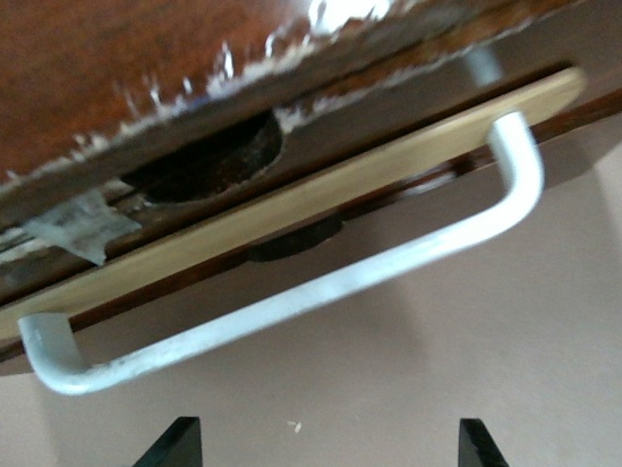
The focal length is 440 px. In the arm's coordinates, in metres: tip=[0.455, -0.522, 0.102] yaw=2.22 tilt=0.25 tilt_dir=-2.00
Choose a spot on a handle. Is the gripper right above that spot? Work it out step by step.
Handle: pixel (60, 366)
Going straight down, the gripper lands at: (362, 398)
Gap right in the picture ≈ -0.077 m
Gap up in the picture ≈ 0.031 m
Picture right, in the arm's axes = (cos(yaw), sin(yaw)) = (cos(2.22), sin(2.22)) = (-0.605, 0.797)
Picture up, in the arm's axes = (-sin(yaw), cos(yaw)) = (-0.797, -0.605)
Move = gap right × picture right + gap up × picture up = -0.077 × (-0.605, 0.797) + 0.031 × (-0.797, -0.605) = (0.022, -0.080) m
Goal = tip + move = (0.455, -0.522) + (0.022, -0.080) = (0.477, -0.602) m
Distance to move = √(0.022² + (-0.080)²) = 0.083 m
Lined up (within 0.02 m)? 0.083 ≥ 0.02, so no
